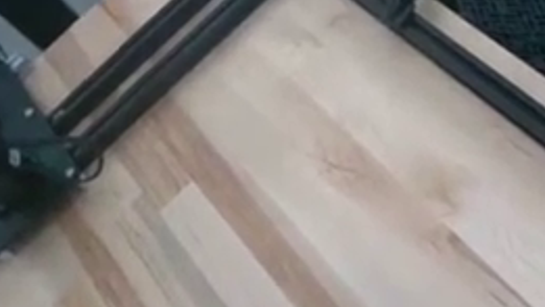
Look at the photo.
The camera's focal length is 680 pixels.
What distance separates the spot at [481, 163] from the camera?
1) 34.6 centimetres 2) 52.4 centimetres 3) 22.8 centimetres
2)
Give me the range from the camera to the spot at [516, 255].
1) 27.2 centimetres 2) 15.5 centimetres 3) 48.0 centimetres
3)
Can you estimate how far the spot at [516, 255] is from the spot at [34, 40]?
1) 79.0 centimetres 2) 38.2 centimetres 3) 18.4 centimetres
1)
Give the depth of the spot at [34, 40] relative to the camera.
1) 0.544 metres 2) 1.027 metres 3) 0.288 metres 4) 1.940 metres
2)
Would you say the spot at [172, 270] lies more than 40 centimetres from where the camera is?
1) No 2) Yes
2)
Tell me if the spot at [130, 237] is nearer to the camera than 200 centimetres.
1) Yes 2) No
1)
